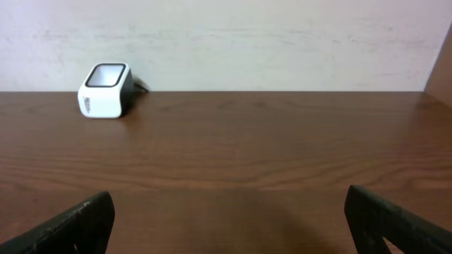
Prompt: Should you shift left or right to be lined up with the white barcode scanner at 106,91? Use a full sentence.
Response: Horizontally, the white barcode scanner at 106,91 is offset from the gripper to the left.

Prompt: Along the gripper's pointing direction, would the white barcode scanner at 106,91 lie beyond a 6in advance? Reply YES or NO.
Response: YES

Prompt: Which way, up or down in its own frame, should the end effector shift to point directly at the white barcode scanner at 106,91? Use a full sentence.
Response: For pointing at the white barcode scanner at 106,91, the required vertical shift in the gripper frame is down.

